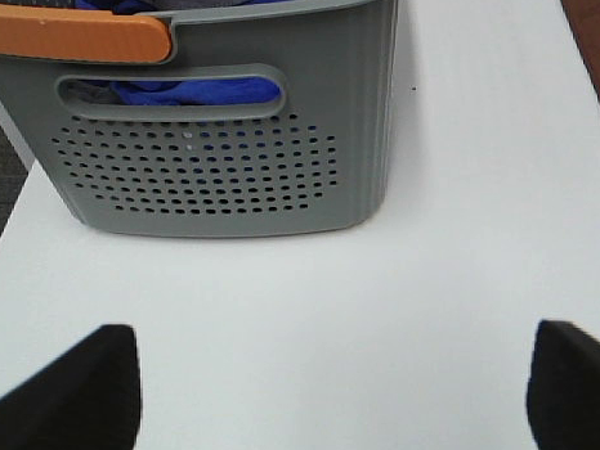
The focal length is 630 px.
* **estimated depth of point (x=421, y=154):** 49.4 cm.
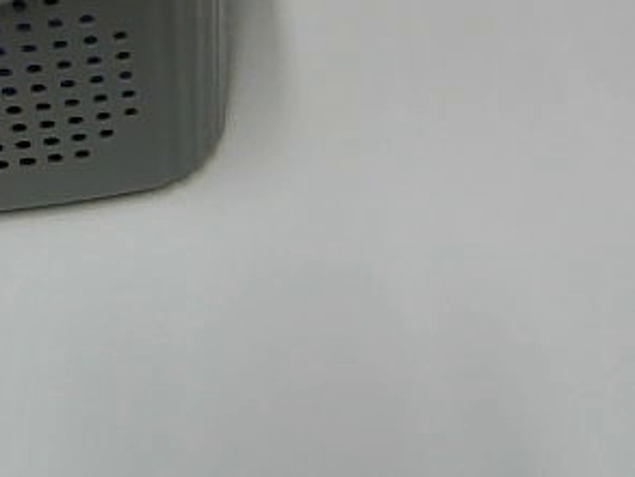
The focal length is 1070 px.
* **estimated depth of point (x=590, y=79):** 49.5 cm.
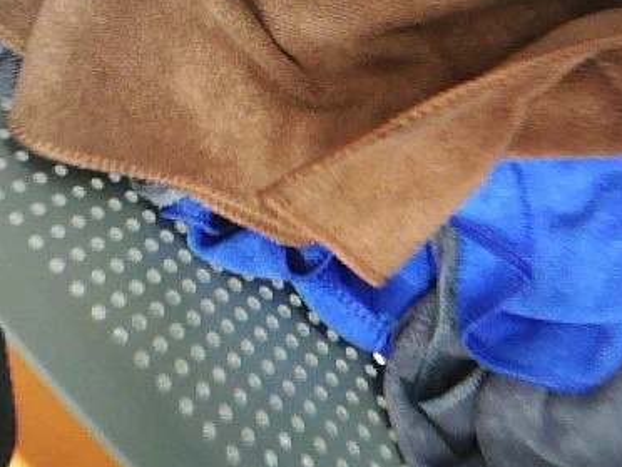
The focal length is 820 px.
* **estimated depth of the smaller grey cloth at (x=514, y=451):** 29.5 cm.
